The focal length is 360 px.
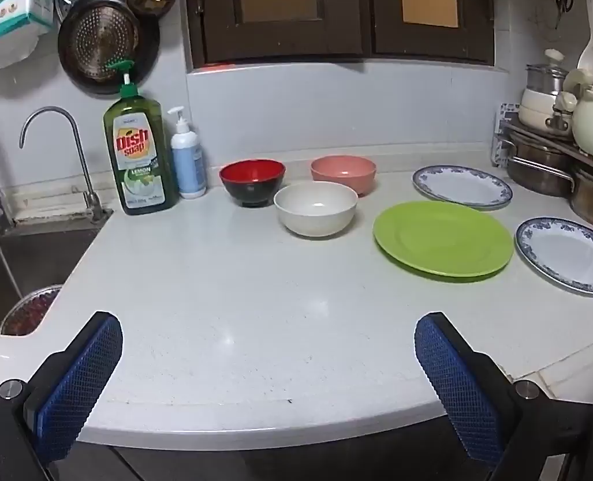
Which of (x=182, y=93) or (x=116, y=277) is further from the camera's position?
(x=182, y=93)

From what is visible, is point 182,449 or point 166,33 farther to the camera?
point 166,33

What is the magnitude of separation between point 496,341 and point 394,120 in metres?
0.530

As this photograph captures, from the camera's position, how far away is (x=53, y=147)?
628 millimetres

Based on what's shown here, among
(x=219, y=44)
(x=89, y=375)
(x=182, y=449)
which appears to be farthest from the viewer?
(x=219, y=44)

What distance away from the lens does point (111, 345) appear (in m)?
0.097

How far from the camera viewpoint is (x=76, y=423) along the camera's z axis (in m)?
0.071

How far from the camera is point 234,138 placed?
2.252ft

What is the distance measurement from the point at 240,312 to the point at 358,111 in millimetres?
498

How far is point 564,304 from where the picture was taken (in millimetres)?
347

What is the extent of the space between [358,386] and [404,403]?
0.044 m

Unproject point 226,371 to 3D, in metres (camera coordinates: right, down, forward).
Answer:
(-0.064, 0.124, 0.313)

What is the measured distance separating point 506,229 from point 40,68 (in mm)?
920

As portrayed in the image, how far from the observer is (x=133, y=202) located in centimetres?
59.7

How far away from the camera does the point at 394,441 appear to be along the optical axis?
0.304 m

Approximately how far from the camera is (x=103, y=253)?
49.9 cm

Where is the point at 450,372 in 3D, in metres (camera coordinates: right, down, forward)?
(0.044, 0.038, 0.089)

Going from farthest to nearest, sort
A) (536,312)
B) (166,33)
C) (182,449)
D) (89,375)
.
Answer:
(166,33)
(536,312)
(182,449)
(89,375)

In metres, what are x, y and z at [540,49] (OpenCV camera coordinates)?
(0.622, -0.454, 0.634)

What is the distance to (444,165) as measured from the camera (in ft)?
2.464

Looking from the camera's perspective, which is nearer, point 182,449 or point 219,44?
point 182,449

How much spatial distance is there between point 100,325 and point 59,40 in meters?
0.701

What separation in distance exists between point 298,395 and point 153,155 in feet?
1.541
